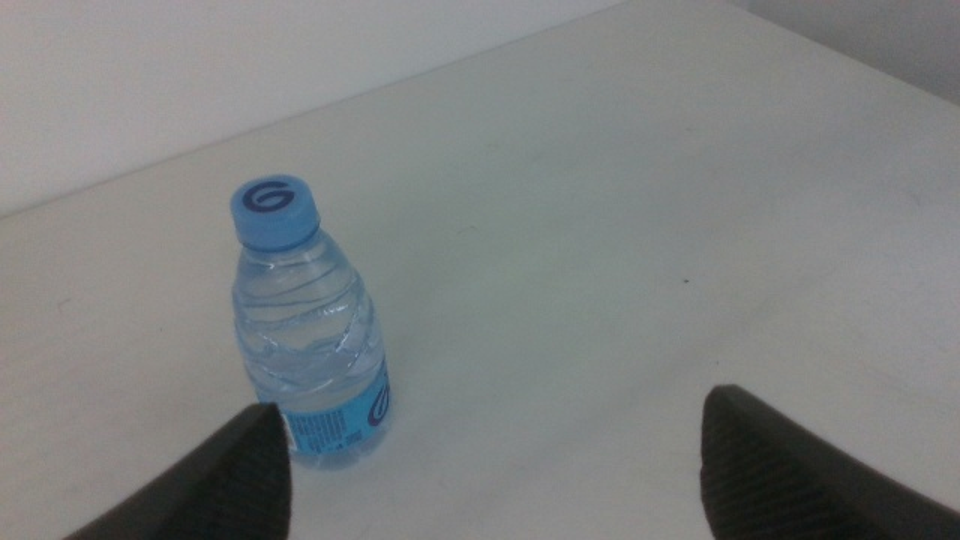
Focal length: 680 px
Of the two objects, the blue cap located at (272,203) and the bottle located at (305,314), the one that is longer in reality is the bottle.
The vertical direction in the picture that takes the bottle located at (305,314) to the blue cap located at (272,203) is up.
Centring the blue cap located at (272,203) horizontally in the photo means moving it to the right.
